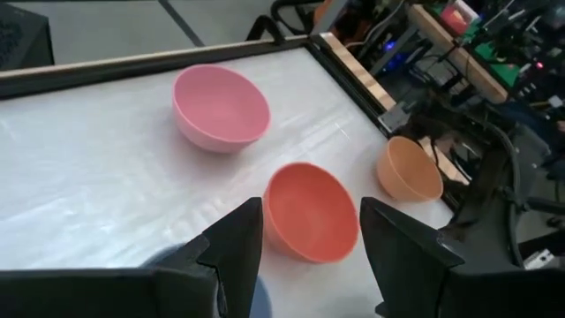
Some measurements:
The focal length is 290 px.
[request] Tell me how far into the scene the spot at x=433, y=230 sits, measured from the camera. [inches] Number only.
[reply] 3.0
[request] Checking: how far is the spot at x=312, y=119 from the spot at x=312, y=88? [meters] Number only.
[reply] 0.121
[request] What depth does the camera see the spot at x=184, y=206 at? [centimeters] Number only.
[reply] 40.1
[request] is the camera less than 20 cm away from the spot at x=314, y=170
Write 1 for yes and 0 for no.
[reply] 0
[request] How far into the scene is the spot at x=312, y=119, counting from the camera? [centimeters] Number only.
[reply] 66.8
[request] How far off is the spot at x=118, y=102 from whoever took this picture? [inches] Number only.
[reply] 17.2
